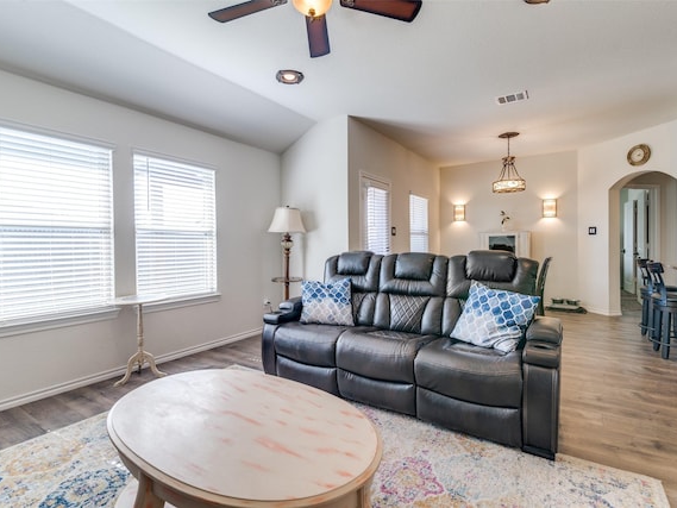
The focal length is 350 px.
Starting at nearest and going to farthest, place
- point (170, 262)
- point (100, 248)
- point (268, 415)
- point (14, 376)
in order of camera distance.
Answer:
point (268, 415) < point (14, 376) < point (100, 248) < point (170, 262)

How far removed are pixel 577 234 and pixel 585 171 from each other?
3.44ft

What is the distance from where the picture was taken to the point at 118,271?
332 centimetres

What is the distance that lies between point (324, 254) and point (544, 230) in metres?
4.25

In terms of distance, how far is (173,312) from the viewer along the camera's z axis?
3789 millimetres

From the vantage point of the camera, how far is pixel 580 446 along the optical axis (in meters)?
2.09

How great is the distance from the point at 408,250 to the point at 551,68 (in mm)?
3323

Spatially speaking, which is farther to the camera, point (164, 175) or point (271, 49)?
point (164, 175)

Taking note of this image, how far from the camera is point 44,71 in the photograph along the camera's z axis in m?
2.73

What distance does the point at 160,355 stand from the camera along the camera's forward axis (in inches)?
144

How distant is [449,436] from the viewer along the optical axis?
221 centimetres

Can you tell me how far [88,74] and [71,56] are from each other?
195 millimetres

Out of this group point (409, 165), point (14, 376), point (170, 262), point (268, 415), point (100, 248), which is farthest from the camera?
point (409, 165)

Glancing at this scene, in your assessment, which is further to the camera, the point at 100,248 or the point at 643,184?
the point at 643,184

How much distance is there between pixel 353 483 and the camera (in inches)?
44.4

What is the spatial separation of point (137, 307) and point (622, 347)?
5.14 meters

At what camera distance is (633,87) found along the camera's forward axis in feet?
11.8

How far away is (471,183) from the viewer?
698 centimetres

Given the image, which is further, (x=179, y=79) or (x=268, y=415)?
(x=179, y=79)

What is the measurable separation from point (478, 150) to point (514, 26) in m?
3.54

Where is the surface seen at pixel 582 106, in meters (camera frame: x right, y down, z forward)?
(2.81, -1.70, 4.05)

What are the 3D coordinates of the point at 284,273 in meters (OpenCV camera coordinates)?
(-0.77, 0.27, 5.00)

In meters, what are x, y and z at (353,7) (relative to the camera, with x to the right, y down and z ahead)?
(0.08, -1.32, 1.89)
